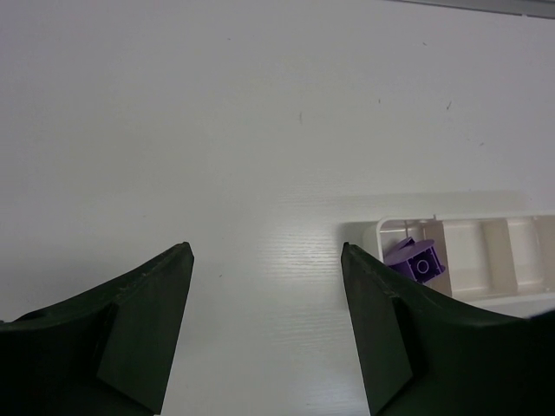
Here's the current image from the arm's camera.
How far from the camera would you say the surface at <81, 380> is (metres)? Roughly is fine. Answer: Its depth is about 0.07 m.
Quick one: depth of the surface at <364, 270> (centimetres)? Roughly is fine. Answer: Its depth is about 11 cm.
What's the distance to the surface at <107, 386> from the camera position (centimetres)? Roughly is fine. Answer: 8 cm or so.
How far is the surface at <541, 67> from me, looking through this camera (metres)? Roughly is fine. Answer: It's 0.49 m away.
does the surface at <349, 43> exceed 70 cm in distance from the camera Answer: no
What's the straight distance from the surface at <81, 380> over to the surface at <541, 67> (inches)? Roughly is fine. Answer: It comes to 26 in.
